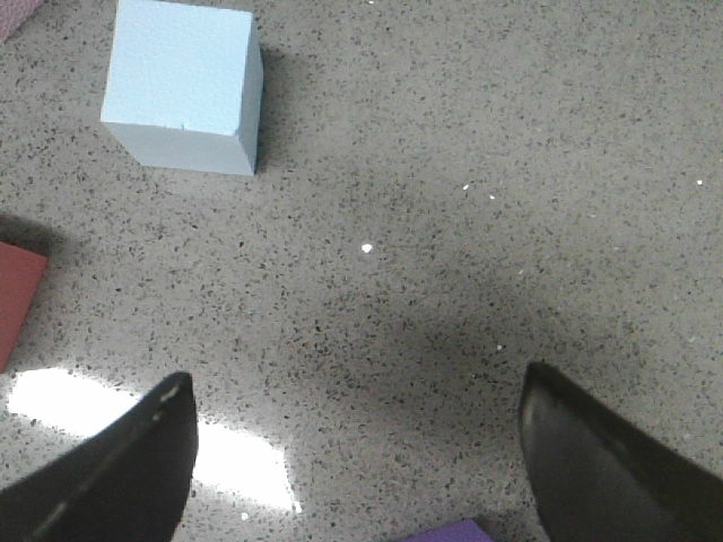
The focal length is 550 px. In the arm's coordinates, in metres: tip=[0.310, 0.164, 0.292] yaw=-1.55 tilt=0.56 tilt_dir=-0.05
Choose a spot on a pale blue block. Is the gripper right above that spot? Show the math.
Pale blue block: pixel (182, 106)
Where the gripper would land: (356, 386)
Offset right in the picture ≈ -0.073 m
Offset up in the picture ≈ 0.122 m
Picture right, in the arm's axes = (cos(yaw), sin(yaw)) = (cos(-1.55), sin(-1.55)) = (0.021, -1.000)
Picture up, in the arm's axes = (-sin(yaw), cos(yaw)) = (1.000, 0.021)
Move = offset right * picture right + offset up * picture up = -0.073 * (0.021, -1.000) + 0.122 * (1.000, 0.021) = (0.120, 0.076) m
Target = tip + move = (0.310, 0.164) + (0.120, 0.076) = (0.430, 0.240) m
Length of the move = sqrt(0.120^2 + 0.076^2) = 0.142 m
Lined up (within 0.02 m)? 0.142 >= 0.02, so no
